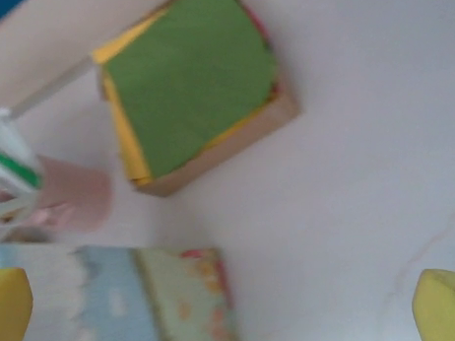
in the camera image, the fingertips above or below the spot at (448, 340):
above
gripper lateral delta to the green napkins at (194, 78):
left by 3.1 cm
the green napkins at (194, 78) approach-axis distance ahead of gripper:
36.7 cm
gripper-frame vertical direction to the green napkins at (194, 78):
down
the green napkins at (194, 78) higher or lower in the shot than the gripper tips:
higher
